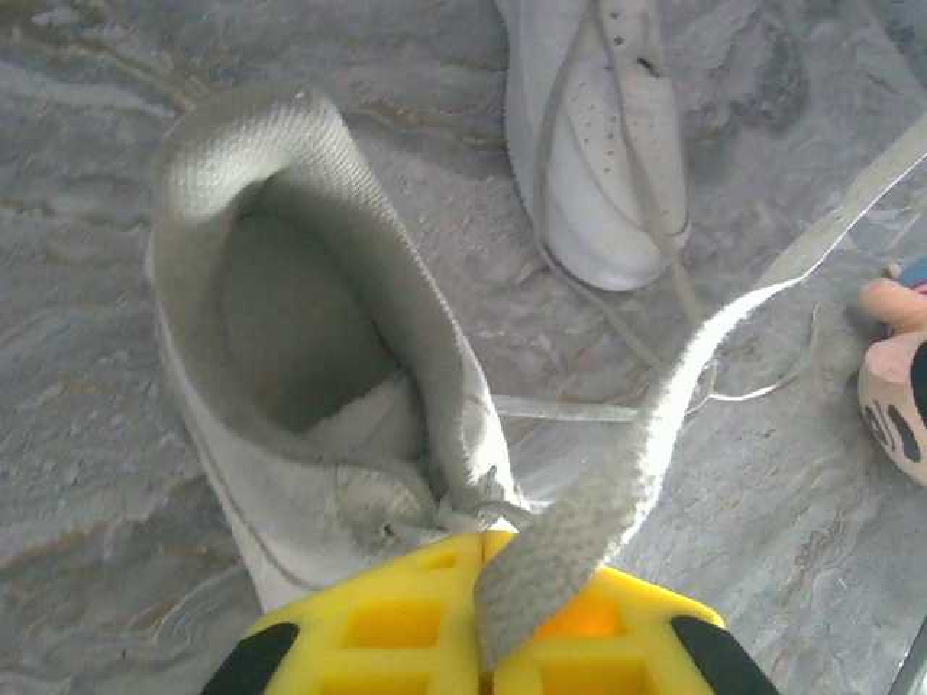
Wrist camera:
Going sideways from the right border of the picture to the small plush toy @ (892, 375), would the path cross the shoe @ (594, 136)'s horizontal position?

No.

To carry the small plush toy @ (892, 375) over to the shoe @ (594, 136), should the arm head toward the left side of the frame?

Yes.

